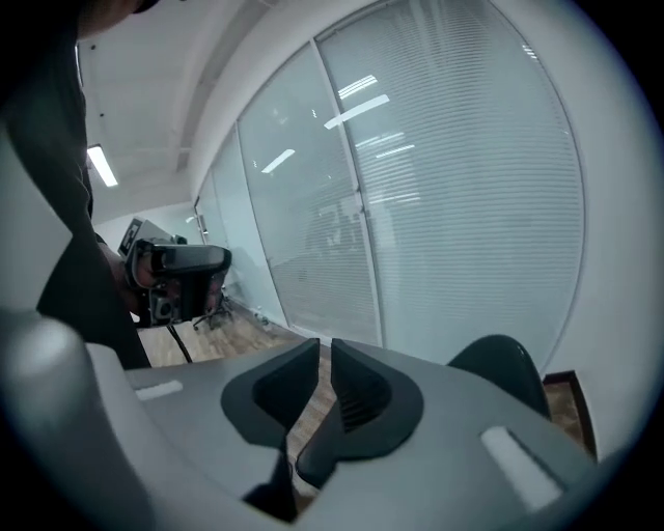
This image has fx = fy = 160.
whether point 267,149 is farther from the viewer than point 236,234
no
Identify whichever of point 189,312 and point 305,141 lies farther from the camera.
point 305,141
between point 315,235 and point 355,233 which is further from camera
point 315,235
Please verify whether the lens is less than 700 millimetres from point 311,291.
no
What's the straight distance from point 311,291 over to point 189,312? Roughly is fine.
1126 millimetres
